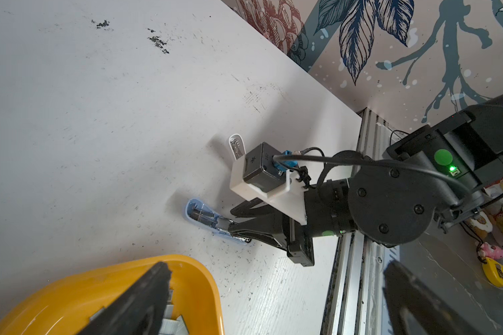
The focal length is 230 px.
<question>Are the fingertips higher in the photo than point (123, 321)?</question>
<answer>yes</answer>
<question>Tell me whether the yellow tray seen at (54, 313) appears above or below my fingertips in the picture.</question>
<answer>below</answer>
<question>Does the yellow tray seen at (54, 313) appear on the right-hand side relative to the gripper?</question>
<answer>no</answer>
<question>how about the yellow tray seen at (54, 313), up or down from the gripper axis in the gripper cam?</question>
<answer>down</answer>
